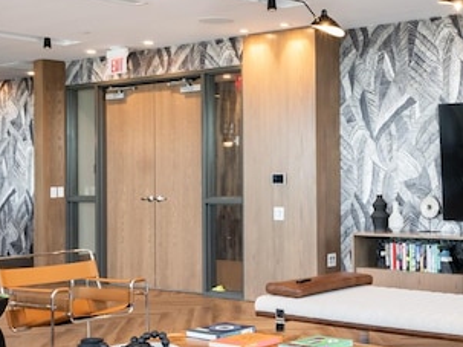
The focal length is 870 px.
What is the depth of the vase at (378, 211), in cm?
822.7
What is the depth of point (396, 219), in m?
8.164
